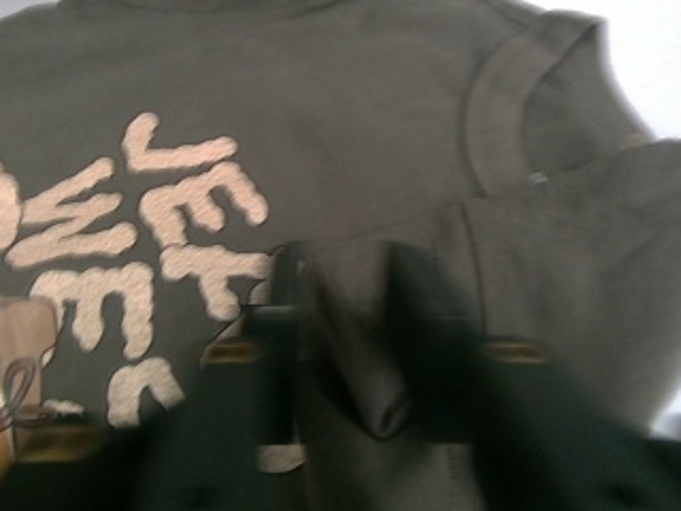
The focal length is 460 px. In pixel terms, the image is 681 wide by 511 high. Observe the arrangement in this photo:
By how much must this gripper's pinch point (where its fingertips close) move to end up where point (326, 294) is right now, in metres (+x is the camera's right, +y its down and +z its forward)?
(-0.003, 0.004, 0.007)

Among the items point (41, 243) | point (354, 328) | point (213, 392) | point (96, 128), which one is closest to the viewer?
point (213, 392)

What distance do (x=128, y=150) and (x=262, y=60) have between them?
6.4 centimetres

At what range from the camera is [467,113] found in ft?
0.571

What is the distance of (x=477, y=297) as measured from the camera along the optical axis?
11.8 cm

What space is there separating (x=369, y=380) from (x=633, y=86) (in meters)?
0.168

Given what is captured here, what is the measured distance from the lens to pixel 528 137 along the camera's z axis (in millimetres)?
170

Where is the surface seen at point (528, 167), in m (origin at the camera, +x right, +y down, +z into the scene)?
(0.064, -0.030, 0.163)

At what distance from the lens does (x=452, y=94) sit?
0.585 feet

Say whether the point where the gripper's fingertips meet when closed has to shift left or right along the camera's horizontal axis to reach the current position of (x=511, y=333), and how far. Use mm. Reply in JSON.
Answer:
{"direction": "right", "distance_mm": 40}

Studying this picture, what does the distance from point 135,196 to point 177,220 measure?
1.7 cm

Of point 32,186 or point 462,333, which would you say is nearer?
point 462,333

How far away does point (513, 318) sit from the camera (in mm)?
113

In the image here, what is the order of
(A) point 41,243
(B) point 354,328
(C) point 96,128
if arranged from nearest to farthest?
(B) point 354,328 < (A) point 41,243 < (C) point 96,128

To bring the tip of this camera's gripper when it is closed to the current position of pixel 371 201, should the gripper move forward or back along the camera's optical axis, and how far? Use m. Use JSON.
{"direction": "forward", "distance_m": 0.035}

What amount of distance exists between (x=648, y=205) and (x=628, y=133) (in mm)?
55

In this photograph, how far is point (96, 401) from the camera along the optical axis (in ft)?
0.381

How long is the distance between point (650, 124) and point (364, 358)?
15.2 centimetres

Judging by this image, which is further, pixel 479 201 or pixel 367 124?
pixel 367 124

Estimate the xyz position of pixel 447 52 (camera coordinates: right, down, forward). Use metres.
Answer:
(0.043, -0.082, 0.189)

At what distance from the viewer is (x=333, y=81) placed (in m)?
0.178

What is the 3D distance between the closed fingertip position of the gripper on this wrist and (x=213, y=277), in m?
0.044

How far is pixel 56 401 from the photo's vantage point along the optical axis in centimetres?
11.5

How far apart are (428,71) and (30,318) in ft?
0.534

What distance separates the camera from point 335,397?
0.339 feet

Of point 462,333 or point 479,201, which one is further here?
point 479,201

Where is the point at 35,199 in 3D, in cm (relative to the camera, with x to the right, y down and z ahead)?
(-9.9, -1.8, 14.1)
